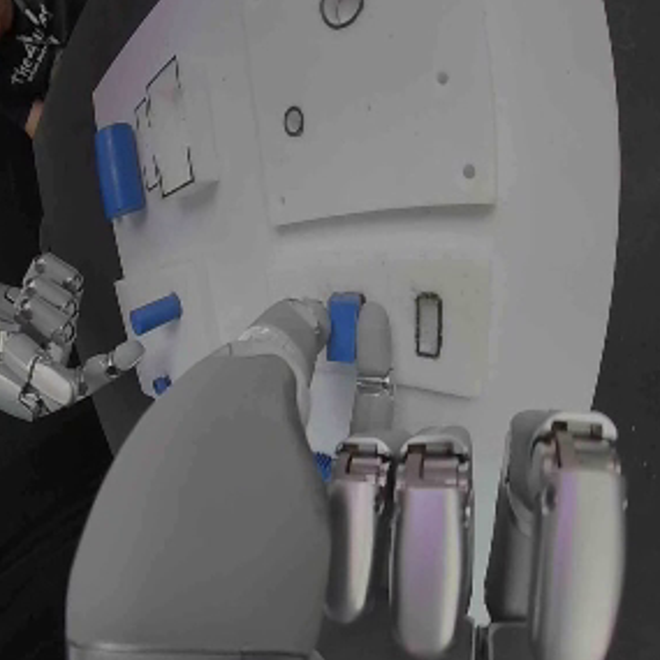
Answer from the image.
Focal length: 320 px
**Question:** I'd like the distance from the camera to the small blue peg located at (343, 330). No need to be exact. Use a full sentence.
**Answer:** Looking through the camera, the small blue peg located at (343, 330) is about 140 millimetres away.

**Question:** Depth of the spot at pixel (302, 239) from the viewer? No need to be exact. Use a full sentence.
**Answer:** The spot at pixel (302, 239) lies at roughly 169 millimetres from the camera.

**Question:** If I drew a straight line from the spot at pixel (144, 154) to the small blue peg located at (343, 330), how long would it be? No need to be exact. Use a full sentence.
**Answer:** Going straight from the spot at pixel (144, 154) to the small blue peg located at (343, 330) covers 208 millimetres.

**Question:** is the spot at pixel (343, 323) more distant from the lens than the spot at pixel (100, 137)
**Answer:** no

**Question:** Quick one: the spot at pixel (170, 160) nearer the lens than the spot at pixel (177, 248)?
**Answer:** yes

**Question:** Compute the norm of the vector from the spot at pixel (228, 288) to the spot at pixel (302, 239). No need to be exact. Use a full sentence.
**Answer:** As the crow flies, the spot at pixel (228, 288) to the spot at pixel (302, 239) is 69 millimetres.

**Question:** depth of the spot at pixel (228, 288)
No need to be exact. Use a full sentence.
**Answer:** The camera is separated from the spot at pixel (228, 288) by 208 millimetres.

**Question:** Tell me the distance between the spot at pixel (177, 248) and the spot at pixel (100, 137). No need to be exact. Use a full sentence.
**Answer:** Going straight from the spot at pixel (177, 248) to the spot at pixel (100, 137) covers 104 millimetres.

